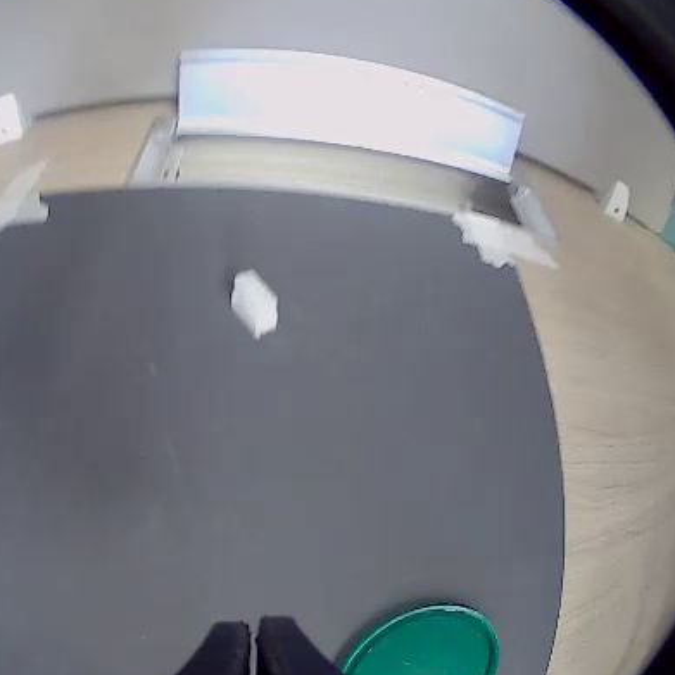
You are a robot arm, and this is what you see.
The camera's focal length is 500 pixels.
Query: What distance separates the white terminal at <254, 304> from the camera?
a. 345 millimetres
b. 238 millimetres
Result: b
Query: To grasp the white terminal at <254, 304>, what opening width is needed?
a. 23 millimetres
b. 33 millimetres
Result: b
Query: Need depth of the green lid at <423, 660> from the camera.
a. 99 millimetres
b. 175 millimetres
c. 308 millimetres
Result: b
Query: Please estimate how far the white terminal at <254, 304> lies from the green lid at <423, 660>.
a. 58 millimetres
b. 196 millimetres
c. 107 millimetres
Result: b
